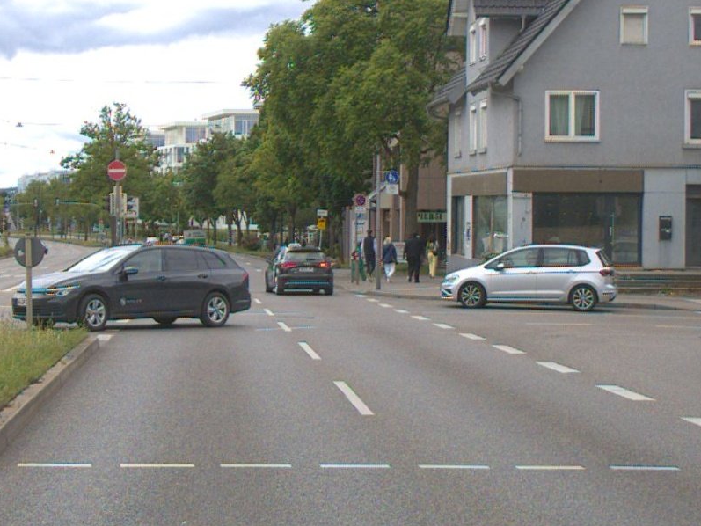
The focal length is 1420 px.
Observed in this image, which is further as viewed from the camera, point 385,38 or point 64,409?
point 385,38

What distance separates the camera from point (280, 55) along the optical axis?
62488 millimetres

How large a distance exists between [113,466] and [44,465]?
0.47 metres

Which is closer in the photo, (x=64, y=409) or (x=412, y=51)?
(x=64, y=409)

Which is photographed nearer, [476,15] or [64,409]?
[64,409]

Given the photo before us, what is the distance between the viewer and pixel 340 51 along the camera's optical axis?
6073cm

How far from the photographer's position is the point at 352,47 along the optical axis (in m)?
61.2

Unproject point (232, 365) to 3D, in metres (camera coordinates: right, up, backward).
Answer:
(-1.48, -1.22, -17.69)

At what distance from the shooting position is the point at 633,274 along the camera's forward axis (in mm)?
43503

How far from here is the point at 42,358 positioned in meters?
15.6

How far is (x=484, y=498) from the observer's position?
889 centimetres

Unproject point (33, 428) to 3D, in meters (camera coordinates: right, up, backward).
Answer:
(-2.58, -1.29, -11.45)

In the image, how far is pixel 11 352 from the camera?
1512cm

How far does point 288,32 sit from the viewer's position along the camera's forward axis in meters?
61.4

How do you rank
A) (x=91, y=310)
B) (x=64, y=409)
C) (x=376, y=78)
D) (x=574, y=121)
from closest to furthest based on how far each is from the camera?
(x=64, y=409) < (x=91, y=310) < (x=574, y=121) < (x=376, y=78)

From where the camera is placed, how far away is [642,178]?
44.6 m

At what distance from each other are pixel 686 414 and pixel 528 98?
31387 millimetres

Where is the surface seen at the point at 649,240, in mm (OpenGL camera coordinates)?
(9240, 665, -44814)

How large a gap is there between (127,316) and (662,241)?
24.4 metres

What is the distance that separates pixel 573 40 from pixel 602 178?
4.15 meters

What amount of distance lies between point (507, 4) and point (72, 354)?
32.5m

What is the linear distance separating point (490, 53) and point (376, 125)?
1180cm

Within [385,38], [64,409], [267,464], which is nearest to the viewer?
[267,464]
